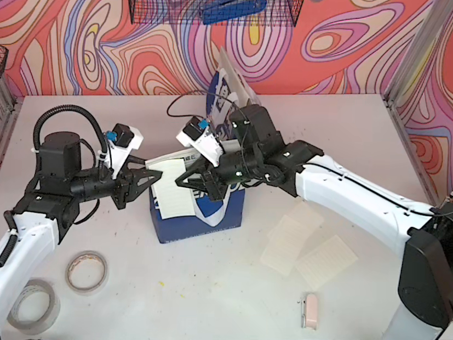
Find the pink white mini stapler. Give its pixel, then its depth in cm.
(311, 300), 82.0 cm
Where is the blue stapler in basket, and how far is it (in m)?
(241, 3), 0.908 m
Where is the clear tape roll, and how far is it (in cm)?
(36, 309), 83.3 cm
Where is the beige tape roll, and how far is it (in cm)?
(86, 271), 89.0 cm
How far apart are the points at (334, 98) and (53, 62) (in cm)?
86.2
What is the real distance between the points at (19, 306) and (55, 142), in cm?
42.1
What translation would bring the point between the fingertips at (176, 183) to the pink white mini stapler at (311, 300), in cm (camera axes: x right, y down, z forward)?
27.6, 24.3, 2.8
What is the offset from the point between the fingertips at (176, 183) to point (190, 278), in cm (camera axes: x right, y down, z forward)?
3.1, 21.9, 9.2
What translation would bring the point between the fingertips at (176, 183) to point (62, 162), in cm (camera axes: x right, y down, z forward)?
-17.5, -5.2, -16.3
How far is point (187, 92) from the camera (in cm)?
125.2
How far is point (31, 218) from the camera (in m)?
0.574
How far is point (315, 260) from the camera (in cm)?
90.9
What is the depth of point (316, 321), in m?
0.806
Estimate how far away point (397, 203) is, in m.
0.513
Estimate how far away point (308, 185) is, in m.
0.592
